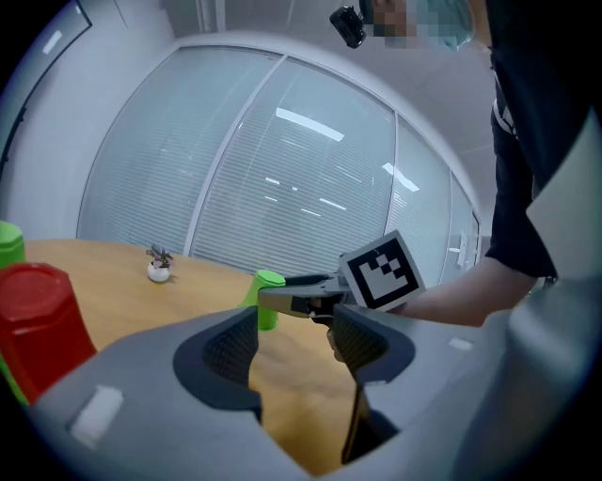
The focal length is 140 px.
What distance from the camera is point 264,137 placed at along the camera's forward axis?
0.685 meters

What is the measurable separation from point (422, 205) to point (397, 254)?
1.394 metres

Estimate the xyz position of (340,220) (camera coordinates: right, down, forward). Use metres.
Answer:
(0.235, -0.105, 0.805)

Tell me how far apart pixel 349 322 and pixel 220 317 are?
76 millimetres

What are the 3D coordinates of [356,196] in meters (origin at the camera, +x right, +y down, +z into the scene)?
(0.350, -0.258, 0.829)

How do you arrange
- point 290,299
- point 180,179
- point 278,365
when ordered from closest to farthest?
point 290,299, point 278,365, point 180,179

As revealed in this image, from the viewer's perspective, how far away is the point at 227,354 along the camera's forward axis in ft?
0.174

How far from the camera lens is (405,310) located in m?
0.135

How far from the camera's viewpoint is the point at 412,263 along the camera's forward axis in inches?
4.33

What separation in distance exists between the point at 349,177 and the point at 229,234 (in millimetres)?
764

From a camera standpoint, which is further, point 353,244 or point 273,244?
point 353,244

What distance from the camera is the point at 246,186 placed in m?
0.678

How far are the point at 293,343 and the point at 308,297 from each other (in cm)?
20.0

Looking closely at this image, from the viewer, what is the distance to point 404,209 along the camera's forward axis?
94.8 cm

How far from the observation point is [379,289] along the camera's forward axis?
117 mm

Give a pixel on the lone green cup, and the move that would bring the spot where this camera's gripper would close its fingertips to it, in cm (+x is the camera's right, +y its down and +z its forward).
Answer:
[270,279], offset (-5.0, 0.6, 8.8)

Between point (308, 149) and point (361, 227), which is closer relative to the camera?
point (308, 149)

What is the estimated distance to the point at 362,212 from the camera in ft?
2.768
